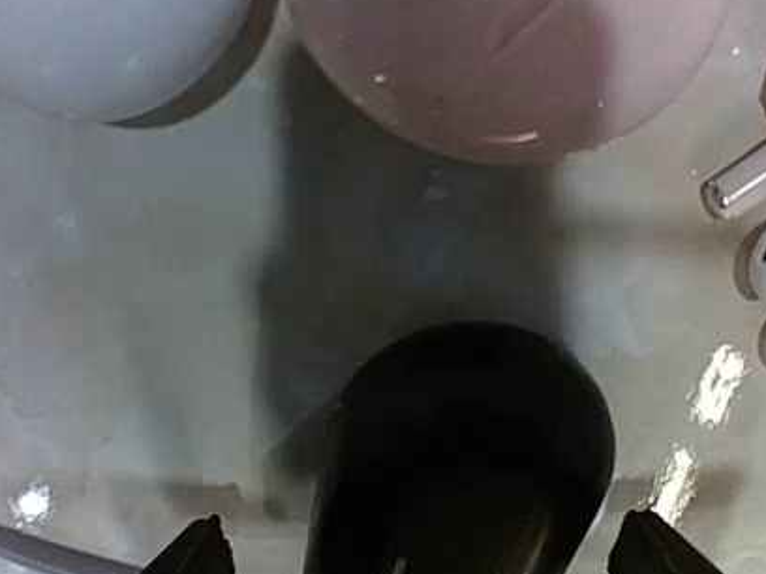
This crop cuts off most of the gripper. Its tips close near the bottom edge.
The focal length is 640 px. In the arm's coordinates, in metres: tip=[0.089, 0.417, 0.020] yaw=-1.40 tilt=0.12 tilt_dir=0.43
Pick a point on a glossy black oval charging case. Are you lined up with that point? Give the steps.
Glossy black oval charging case: at (470, 466)
Spot straight below the gripper: (423, 554)
Error right in the picture ≈ 0.006 m
Error up in the picture ≈ 0.026 m
Picture right, in the arm's axes = (cos(yaw), sin(yaw)) = (cos(-1.40), sin(-1.40)) = (0.170, -0.985)
Picture up, in the arm's axes = (-sin(yaw), cos(yaw)) = (0.985, 0.170)
Move = error right × picture right + error up × picture up = 0.006 × (0.170, -0.985) + 0.026 × (0.985, 0.170) = (0.027, -0.001) m
Target = tip + move = (0.089, 0.417) + (0.027, -0.001) = (0.116, 0.416) m
Distance to move = √(0.027² + (-0.001)²) = 0.027 m
Lined up (within 0.02 m)? 0.027 ≥ 0.02, so no
